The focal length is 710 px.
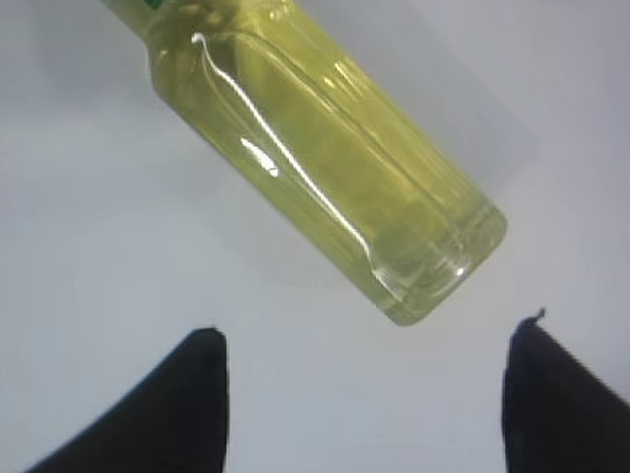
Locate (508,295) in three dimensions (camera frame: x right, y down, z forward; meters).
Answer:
(0.090, 0.027, 0.330)

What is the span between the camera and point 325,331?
1.095 feet

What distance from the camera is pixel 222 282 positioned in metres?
0.329

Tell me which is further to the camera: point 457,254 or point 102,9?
point 102,9

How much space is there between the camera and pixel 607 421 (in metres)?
0.087

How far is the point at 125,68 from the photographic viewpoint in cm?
30.9

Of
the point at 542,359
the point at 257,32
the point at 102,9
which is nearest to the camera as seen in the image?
the point at 542,359

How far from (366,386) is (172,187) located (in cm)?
12.8

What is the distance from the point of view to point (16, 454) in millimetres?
348

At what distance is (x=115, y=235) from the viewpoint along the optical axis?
324 mm

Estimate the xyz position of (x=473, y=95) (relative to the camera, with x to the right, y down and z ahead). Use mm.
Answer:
(70, -63, 310)

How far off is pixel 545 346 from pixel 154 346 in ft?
0.831

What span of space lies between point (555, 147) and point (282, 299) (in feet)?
0.465

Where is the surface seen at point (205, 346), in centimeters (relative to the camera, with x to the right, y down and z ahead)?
(-1.7, 1.7, 11.2)

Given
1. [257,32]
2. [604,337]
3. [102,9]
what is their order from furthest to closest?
[604,337]
[102,9]
[257,32]

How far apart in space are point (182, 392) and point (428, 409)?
263mm

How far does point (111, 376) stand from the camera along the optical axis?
0.339m

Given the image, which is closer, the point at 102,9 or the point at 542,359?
the point at 542,359

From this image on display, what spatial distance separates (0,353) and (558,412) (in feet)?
0.986

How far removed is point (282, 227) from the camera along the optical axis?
0.323 meters

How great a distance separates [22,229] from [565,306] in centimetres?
24.8

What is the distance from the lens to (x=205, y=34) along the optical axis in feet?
0.814
